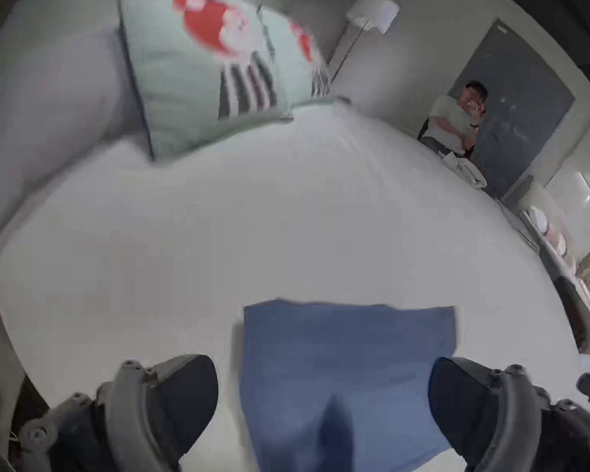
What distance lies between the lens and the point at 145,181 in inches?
11.63

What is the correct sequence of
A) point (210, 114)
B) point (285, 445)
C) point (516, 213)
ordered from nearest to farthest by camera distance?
point (285, 445) → point (210, 114) → point (516, 213)

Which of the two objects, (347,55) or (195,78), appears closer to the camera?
(195,78)

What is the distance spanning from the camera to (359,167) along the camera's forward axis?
1.710 feet

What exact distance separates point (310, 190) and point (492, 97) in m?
2.946

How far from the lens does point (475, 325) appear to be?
0.278 m

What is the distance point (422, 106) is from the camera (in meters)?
2.011

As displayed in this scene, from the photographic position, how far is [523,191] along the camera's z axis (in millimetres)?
1847

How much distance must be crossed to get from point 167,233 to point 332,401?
255 mm

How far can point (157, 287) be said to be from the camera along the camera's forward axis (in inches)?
8.05

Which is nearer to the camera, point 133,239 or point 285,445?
point 285,445

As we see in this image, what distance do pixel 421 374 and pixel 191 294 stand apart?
0.268m

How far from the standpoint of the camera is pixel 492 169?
6.814 feet

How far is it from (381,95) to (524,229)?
2.028 meters

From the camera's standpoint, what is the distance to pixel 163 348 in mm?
168

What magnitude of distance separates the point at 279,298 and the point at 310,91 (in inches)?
32.01

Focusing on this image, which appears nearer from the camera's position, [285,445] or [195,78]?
[285,445]

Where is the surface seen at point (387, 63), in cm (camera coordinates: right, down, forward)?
(91.9, -193.8, 189.5)

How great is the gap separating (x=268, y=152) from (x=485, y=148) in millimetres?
2980

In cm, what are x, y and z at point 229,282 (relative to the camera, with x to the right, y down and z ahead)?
(-7.0, 4.8, 23.3)

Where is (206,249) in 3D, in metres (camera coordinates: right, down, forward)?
(-0.103, 0.015, 0.251)

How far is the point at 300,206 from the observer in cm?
34.8

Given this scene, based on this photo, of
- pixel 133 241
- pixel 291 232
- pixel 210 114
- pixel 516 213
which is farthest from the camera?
pixel 516 213
